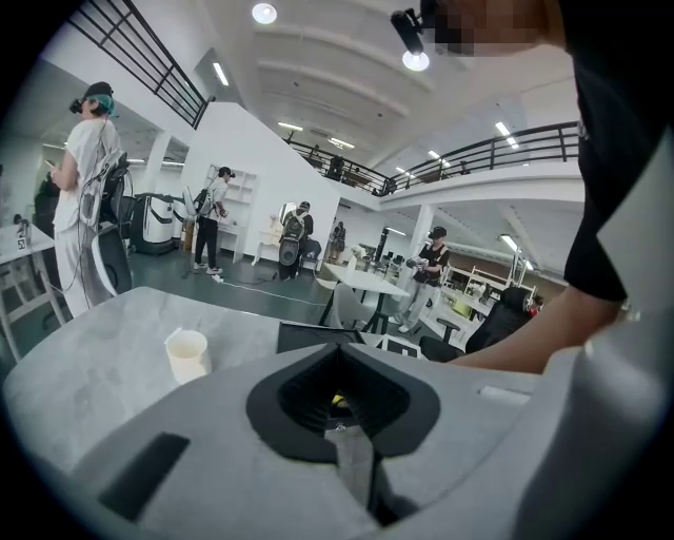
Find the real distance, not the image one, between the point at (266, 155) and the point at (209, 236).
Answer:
223.1 centimetres.
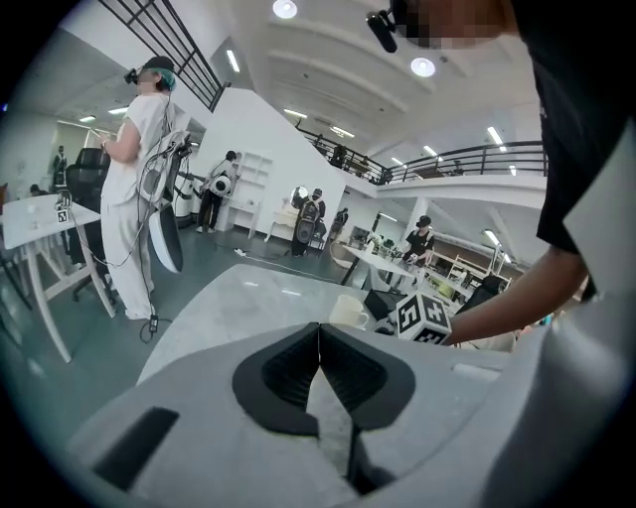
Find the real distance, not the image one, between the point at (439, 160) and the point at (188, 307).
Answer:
551.1 centimetres.
